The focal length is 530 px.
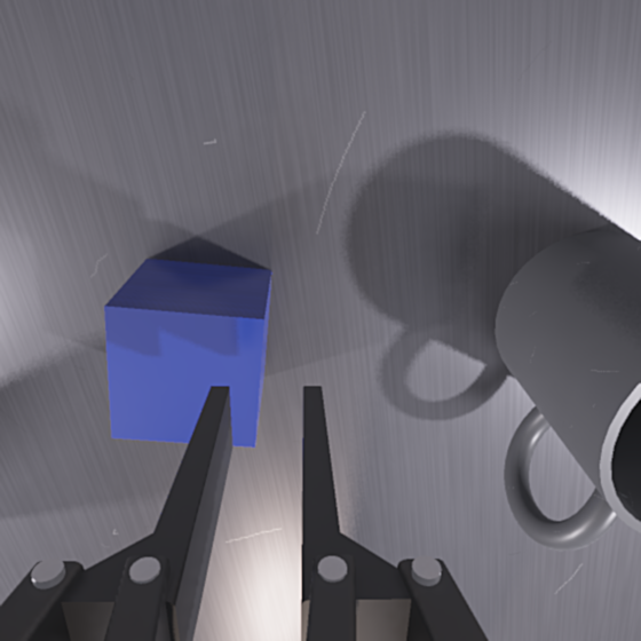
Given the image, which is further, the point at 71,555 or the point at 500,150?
the point at 71,555

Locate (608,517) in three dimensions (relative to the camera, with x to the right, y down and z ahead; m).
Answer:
(0.093, 0.064, 0.171)

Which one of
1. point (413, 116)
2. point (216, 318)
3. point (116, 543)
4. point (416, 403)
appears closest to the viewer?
point (216, 318)

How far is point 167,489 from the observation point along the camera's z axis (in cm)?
25.6

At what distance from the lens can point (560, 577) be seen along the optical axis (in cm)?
29.0

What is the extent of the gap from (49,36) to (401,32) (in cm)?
11.8

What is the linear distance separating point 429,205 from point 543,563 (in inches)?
8.18

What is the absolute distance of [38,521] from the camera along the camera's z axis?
0.261m

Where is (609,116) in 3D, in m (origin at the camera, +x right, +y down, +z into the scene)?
(0.106, -0.075, 0.194)

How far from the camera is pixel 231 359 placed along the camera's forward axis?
173 mm

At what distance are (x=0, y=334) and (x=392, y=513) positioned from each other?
0.197 metres

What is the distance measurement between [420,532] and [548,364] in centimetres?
13.6

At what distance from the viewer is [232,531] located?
10.57 inches

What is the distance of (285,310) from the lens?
221 millimetres

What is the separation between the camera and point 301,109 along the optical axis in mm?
190

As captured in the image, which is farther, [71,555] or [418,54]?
[71,555]

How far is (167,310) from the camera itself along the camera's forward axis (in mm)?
166

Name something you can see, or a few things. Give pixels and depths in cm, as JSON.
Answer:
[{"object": "mug", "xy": [577, 379], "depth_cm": 16.2}, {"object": "block", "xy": [186, 348], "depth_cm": 17.1}]
